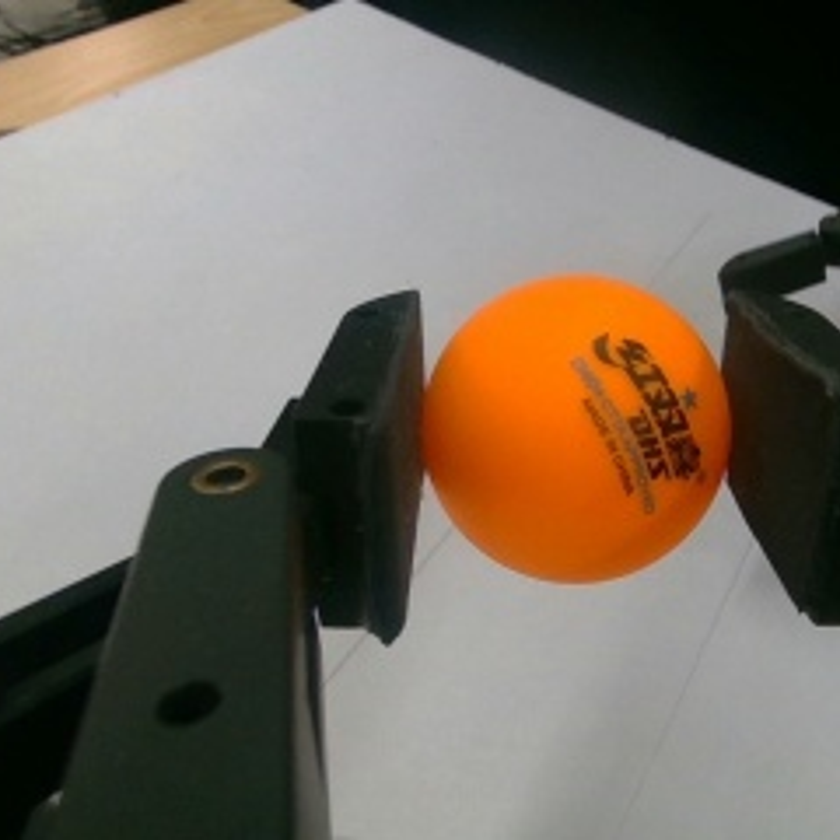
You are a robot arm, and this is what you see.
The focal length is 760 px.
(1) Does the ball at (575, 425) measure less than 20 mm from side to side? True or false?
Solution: False
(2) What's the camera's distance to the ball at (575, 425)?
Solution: 0.098 m
